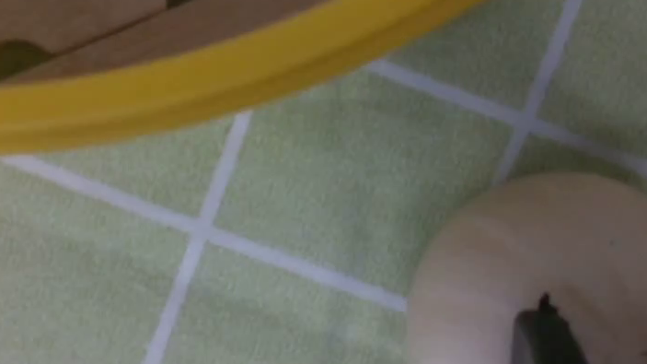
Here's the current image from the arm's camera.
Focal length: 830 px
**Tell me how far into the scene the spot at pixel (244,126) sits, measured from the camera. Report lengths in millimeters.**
That's 162 millimeters.

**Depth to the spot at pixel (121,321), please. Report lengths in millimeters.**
It's about 165 millimeters away.

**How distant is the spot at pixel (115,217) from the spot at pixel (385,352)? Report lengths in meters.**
0.060 meters or so.

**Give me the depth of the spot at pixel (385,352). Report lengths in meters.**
Somewhere near 0.168 meters.

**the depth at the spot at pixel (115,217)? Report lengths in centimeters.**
Somewhere near 16.3 centimeters.

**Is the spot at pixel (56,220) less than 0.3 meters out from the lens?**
yes

